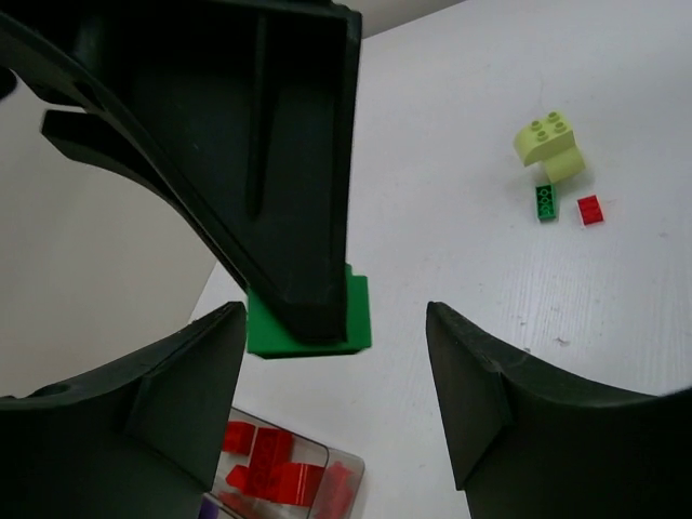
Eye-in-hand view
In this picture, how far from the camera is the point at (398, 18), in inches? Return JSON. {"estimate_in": 30.6}
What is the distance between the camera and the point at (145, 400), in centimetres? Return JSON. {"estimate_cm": 7.8}
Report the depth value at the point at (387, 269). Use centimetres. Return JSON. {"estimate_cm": 47.8}
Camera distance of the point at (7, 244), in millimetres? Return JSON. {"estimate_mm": 455}
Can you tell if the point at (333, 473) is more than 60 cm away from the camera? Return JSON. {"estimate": false}
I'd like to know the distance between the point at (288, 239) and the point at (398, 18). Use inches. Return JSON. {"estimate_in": 32.2}
